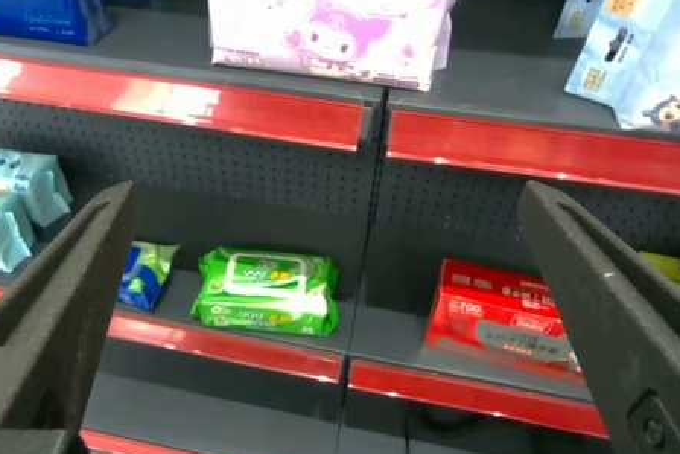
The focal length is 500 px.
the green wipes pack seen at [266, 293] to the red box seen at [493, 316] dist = 29 cm
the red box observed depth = 63 cm
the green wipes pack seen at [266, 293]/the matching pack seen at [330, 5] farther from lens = the green wipes pack
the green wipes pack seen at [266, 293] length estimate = 17 cm
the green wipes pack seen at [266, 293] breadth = 11 cm
